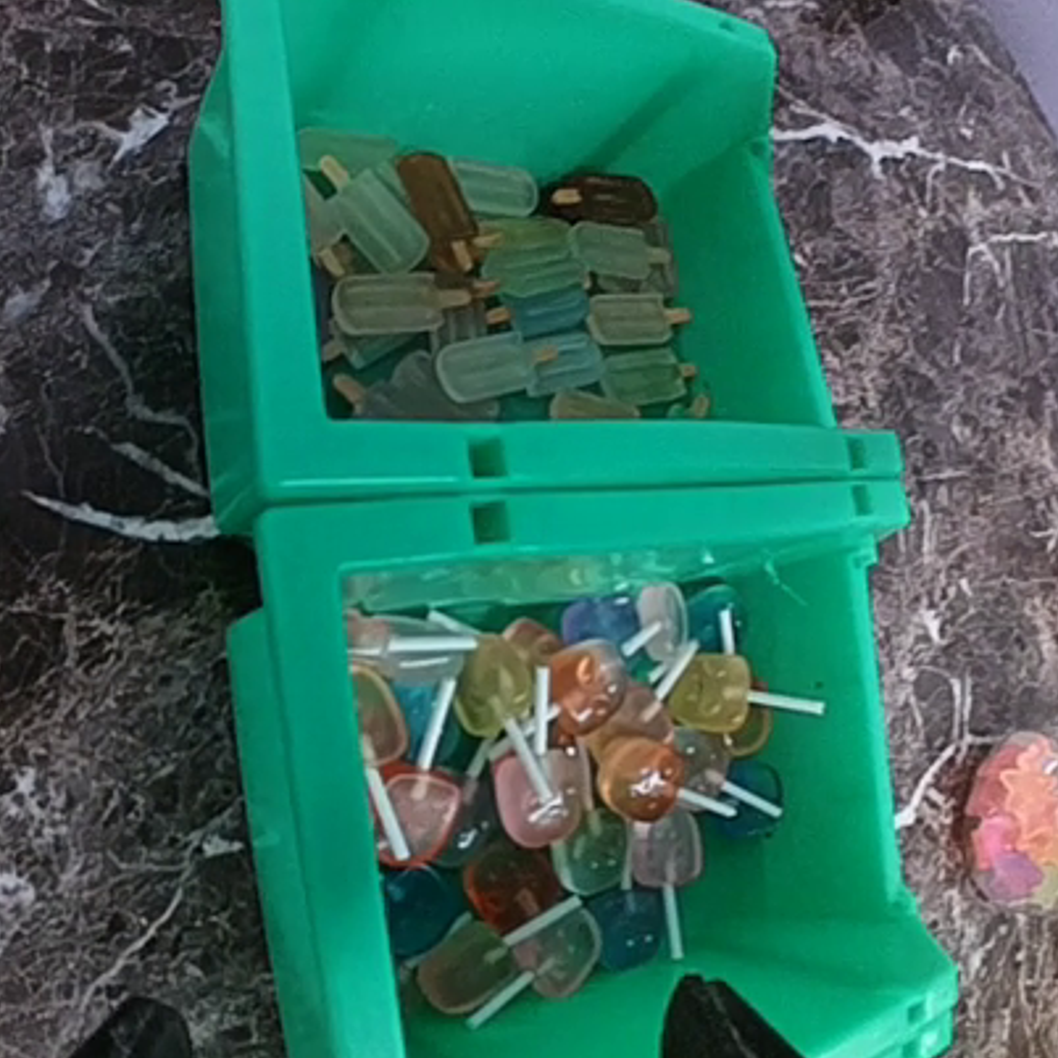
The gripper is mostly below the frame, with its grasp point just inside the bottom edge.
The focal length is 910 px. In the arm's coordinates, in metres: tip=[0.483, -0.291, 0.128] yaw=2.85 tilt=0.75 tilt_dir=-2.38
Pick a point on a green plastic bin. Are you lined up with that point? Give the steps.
Green plastic bin: at (451, 43)
Spot straight below the gripper: (356, 991)
Error right in the image: about 0.031 m
Error up in the image: about 0.187 m
Image right, in the arm's axes = (cos(yaw), sin(yaw)) = (cos(2.85), sin(2.85)) = (-0.958, 0.287)
Image up, in the arm's axes = (-sin(yaw), cos(yaw)) = (-0.287, -0.958)
Move = error right * image right + error up * image up = 0.031 * (-0.958, 0.287) + 0.187 * (-0.287, -0.958) = (-0.083, -0.170) m
Target = tip + move = (0.483, -0.291) + (-0.083, -0.170) = (0.400, -0.461) m
Distance to move = sqrt((-0.083)^2 + (-0.170)^2) = 0.189 m
Lined up (within 0.02 m)? 0.189 >= 0.02, so no
